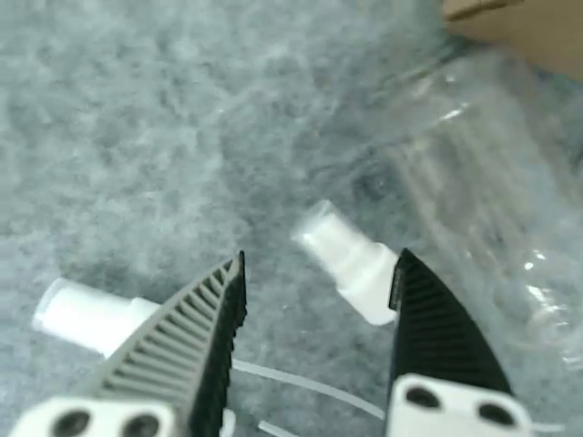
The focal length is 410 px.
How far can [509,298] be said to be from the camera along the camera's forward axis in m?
0.146

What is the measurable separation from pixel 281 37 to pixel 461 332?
94 millimetres

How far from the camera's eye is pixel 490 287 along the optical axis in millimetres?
145

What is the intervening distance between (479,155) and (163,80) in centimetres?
10.1

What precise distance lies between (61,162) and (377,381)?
135mm

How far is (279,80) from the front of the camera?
4.94 inches

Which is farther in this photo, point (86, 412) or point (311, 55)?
point (311, 55)

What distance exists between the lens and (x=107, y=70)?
0.124 metres

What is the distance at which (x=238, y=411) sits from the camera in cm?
16.2

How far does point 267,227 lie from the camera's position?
5.48 inches

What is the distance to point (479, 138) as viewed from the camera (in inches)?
5.12

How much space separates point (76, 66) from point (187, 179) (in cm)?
4.6

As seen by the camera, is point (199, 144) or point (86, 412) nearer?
point (86, 412)

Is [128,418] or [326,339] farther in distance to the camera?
[326,339]

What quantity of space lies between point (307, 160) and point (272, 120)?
0.017m

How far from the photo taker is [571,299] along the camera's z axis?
14.5 centimetres

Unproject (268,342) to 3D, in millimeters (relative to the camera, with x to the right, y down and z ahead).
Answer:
(-8, 44, 152)

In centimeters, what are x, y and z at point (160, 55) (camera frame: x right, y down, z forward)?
(-3.9, -5.1, 12.3)

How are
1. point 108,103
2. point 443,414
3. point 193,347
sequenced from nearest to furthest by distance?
point 443,414 → point 193,347 → point 108,103

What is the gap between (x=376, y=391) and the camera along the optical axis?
15.9 cm

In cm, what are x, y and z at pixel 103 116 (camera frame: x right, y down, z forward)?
(-5.8, -3.4, 12.8)

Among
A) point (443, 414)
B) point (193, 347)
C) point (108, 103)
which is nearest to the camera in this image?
point (443, 414)

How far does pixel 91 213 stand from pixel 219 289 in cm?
5.6
